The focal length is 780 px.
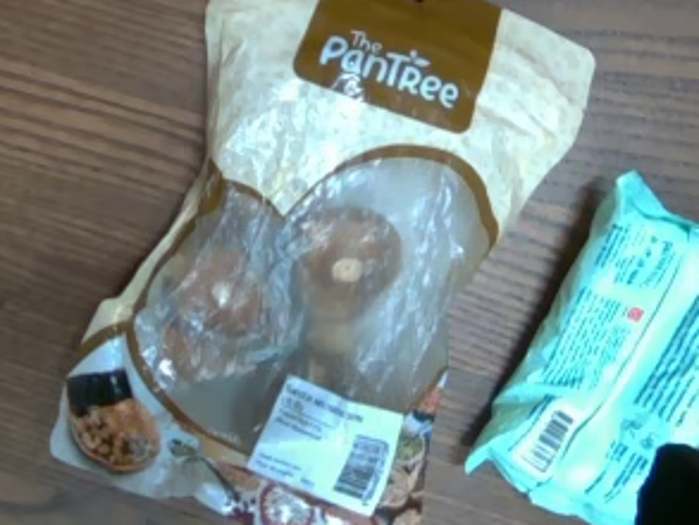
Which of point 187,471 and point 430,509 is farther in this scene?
point 430,509

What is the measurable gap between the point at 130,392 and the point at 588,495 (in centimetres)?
17.6

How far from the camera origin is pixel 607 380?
304mm

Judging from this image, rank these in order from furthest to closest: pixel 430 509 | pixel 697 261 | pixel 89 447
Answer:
1. pixel 430 509
2. pixel 697 261
3. pixel 89 447

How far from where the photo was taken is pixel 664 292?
0.300 metres

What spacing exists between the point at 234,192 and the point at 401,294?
7.1 cm

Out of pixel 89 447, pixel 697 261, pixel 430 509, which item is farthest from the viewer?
pixel 430 509

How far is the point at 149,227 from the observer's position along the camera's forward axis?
1.012ft

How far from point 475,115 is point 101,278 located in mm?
160

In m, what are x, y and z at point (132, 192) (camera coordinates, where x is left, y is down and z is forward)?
(0.089, -0.029, 0.308)

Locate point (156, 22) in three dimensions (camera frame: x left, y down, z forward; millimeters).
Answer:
(80, -99, 307)

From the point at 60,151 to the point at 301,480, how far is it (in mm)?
160

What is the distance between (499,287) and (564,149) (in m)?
0.060

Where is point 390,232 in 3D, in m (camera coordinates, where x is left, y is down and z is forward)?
(-0.014, -0.011, 0.284)

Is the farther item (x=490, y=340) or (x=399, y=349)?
(x=490, y=340)

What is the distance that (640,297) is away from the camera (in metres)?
0.301

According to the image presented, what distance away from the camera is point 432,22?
29.9cm

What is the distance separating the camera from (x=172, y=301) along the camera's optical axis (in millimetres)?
279

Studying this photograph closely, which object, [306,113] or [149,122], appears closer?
[306,113]

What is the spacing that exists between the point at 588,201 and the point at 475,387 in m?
0.088

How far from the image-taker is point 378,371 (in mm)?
284

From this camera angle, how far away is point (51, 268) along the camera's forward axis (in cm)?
30.5

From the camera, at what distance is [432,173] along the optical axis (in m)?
0.285
